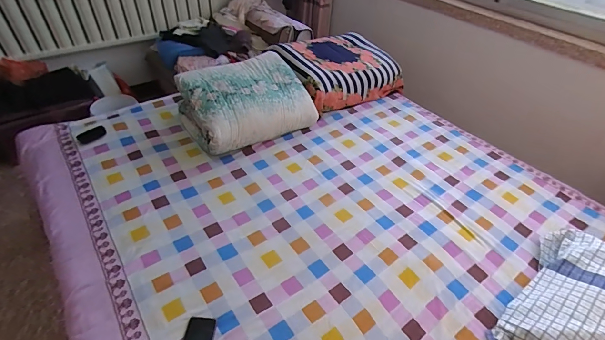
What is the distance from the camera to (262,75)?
1.431 meters

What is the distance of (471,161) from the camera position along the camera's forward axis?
1.430m

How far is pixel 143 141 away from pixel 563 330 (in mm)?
1522

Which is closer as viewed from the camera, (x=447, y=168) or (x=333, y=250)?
(x=333, y=250)

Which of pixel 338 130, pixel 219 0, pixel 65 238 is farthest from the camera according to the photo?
pixel 219 0

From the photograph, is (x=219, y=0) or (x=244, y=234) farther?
(x=219, y=0)

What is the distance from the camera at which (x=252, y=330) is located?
0.872 m

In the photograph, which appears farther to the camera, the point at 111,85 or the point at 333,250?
the point at 111,85

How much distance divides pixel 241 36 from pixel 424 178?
1411 millimetres

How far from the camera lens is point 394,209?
3.959 feet

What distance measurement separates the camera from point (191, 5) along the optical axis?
2120 millimetres

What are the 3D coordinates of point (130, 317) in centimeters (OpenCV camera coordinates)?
(-46.5, 40.1, 86.9)

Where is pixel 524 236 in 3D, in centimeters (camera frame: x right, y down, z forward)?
(79.4, 24.0, 114.9)

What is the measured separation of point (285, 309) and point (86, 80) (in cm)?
179.3

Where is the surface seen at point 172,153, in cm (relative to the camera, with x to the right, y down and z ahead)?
(-52.9, -6.9, 130.3)

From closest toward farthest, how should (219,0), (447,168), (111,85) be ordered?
(447,168)
(111,85)
(219,0)

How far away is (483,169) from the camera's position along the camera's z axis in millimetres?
1395

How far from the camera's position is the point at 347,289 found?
980 millimetres

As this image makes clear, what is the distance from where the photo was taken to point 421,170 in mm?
1361

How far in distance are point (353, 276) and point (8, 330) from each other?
126.3 cm

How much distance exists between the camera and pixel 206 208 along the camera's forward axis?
3.764 ft

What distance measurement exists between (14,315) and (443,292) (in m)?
1.534

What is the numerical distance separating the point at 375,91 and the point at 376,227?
33.65 inches
